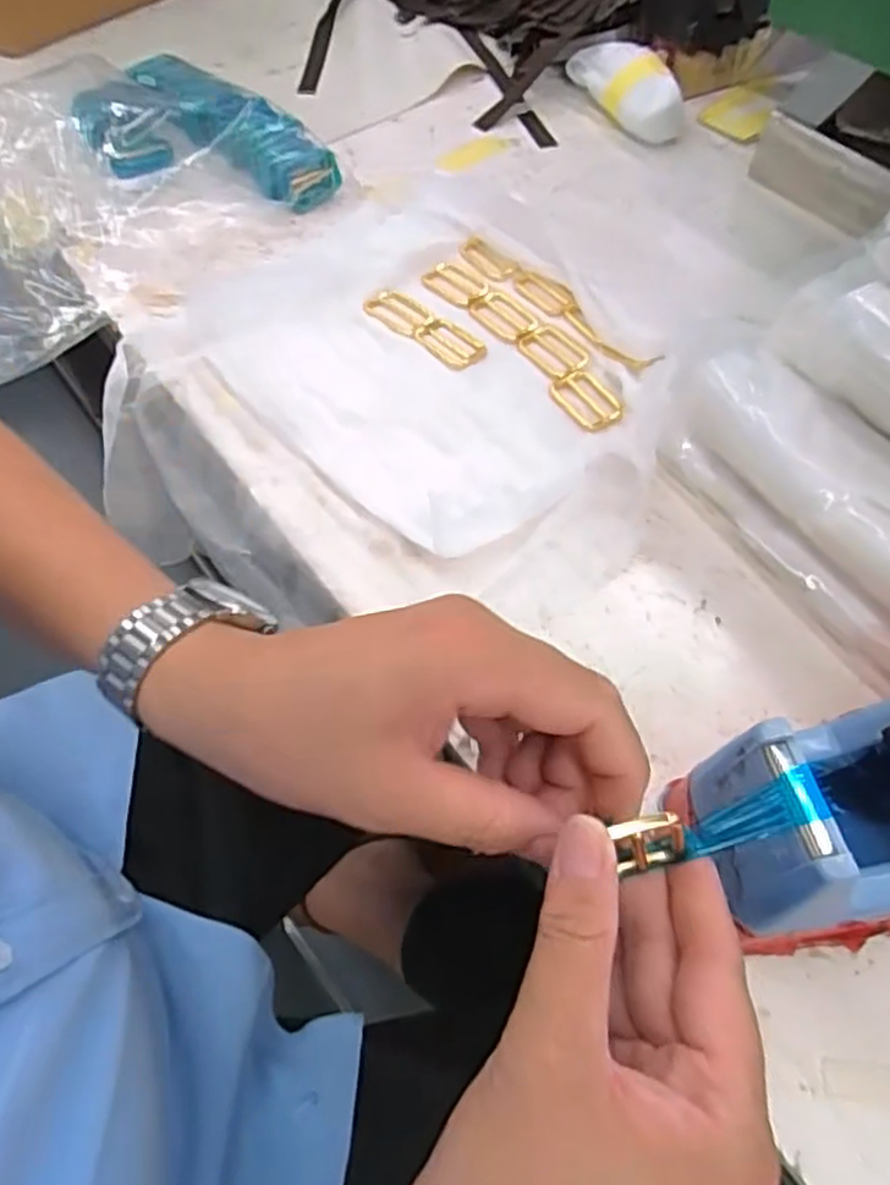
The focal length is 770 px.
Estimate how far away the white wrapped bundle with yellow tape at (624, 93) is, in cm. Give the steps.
Edges: (586, 46), (680, 137)
True size: about 10.8 cm
Size in the image = sqrt((680 - 586)^2 + (137 - 46)^2) = 131 px
Depth = focal length * true size / size in the image = 770 * 10.8 / 131 = 63.5 cm
